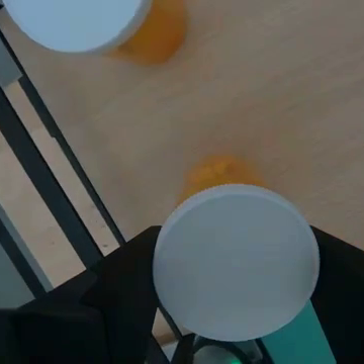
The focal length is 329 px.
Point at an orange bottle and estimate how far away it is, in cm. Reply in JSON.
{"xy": [237, 258], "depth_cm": 8.5}
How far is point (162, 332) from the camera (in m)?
0.341
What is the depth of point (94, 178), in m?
0.175
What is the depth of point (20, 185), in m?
0.355
